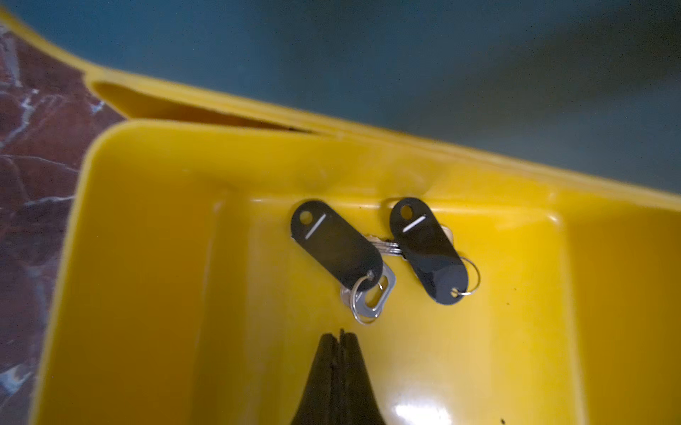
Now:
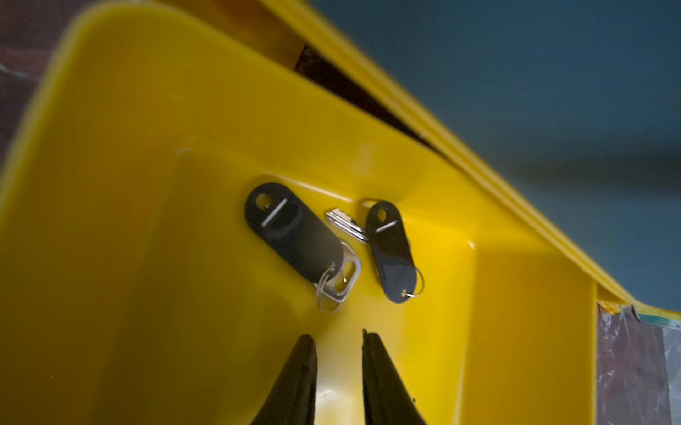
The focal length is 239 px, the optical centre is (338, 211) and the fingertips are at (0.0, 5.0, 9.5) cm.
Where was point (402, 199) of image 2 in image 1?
[426, 191]
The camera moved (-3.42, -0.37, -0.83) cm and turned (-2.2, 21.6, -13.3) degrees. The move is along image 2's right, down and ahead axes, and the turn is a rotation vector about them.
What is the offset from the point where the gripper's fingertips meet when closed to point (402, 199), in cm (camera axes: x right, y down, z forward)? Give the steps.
Match in image 1: (426, 191)
Lens distortion: small
With the camera's turn undone = (426, 191) rotated by (2.2, -21.6, 13.3) degrees = (336, 193)
Parallax in x = 336 − 402 = -66 px
Pixels from centre = 336 − 338 = -2 px
Depth = (focal length × move right − pixels from centre × move ahead) / parallax = (239 × (-3.42) − (-2) × (-0.83)) / (-66) = (-817.38 − 1.66) / (-66) = -819.04 / (-66) = 12.4 cm
Right of the camera = (x − centre x) × depth / focal length = (402 − 338) × 12.4 / 239 = 3.3 cm
Down from the camera = (y − centre y) × depth / focal length = (199 − 211) × 12.4 / 239 = -0.6 cm
Offset = (right, down, depth) − fingertips = (3.3, -0.6, 12.4) − (0.0, 5.0, 9.5) = (3.3, -5.6, 2.9) cm
Between the fingers? no
